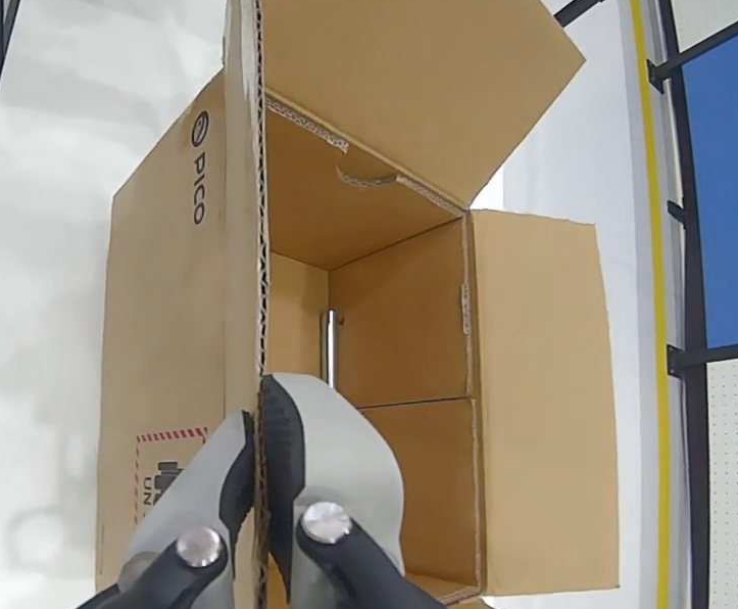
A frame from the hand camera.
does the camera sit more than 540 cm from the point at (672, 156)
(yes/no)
no
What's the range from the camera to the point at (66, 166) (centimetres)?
38.7 cm
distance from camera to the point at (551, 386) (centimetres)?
39.7 cm
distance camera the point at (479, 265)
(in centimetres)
40.0 cm
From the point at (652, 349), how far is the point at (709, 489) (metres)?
0.608 m
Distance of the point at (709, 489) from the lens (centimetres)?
214.4 cm
